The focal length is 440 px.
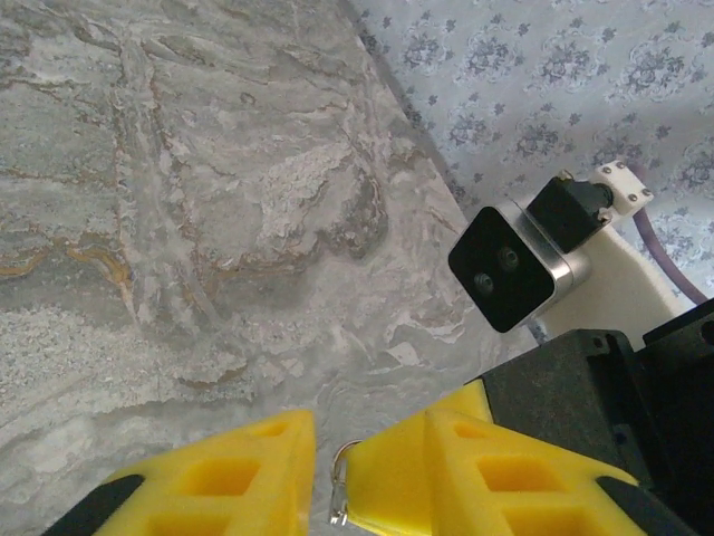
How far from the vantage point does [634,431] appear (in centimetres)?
11.3

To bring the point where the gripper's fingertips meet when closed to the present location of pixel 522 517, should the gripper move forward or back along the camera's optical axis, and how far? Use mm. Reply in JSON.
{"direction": "back", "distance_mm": 36}

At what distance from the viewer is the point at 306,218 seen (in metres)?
0.333

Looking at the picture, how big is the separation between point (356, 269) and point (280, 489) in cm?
29.0

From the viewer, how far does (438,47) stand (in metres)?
0.540

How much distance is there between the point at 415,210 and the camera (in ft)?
1.480

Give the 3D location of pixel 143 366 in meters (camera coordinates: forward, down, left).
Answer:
(0.212, 0.048, 0.107)

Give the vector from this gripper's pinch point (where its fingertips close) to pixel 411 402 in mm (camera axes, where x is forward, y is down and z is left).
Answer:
(243, 68, -36)

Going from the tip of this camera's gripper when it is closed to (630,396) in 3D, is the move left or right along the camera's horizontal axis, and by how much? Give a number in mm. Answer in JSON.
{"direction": "right", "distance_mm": 70}

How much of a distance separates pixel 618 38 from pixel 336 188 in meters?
0.339

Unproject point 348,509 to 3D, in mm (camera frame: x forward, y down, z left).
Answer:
(99, 55, 3)

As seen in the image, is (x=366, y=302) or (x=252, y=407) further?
(x=366, y=302)

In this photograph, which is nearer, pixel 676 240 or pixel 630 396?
pixel 630 396

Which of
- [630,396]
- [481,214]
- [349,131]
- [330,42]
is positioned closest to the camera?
[630,396]

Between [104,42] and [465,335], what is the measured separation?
366 millimetres

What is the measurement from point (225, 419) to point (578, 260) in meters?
0.186

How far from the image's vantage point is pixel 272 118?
1.147 feet

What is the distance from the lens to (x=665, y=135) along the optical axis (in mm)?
453

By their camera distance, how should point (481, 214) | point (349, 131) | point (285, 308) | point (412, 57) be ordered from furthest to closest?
1. point (412, 57)
2. point (349, 131)
3. point (285, 308)
4. point (481, 214)

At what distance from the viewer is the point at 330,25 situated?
478mm

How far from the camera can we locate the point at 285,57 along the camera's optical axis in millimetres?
394

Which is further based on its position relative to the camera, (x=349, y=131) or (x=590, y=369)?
(x=349, y=131)

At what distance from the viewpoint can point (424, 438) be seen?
0.091 m

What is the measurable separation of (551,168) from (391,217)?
239 mm

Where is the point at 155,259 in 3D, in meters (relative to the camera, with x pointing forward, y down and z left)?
(0.237, -0.005, 0.112)

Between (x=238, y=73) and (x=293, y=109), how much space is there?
0.053 meters

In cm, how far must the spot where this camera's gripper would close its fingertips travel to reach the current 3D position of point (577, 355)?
5.7
